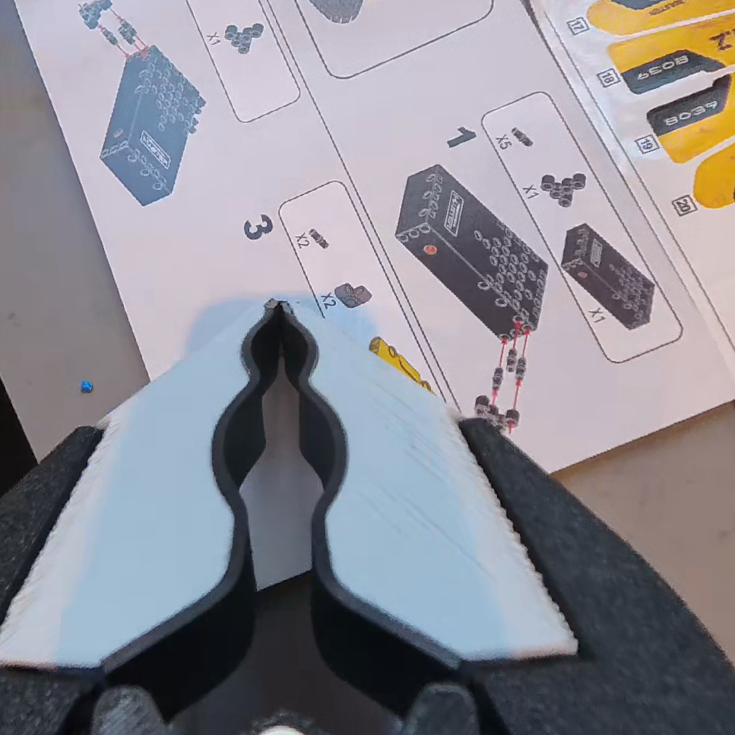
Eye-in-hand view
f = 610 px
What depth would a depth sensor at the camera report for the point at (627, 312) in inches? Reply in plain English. The depth of the point at (627, 312) is 6 in.
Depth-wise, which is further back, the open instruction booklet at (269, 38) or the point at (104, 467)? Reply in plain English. Seen from the camera, of the open instruction booklet at (269, 38) and the point at (104, 467) the further one is the open instruction booklet at (269, 38).
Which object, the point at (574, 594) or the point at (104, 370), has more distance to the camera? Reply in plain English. Of the point at (574, 594) and the point at (104, 370), the one farther from the camera is the point at (104, 370).
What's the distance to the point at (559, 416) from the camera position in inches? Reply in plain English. Seen from the camera, the point at (559, 416) lies at a depth of 6 in.
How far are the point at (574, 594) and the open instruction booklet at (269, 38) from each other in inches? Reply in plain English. Measured in 3D, the distance from the point at (574, 594) to the open instruction booklet at (269, 38) is 6 in.
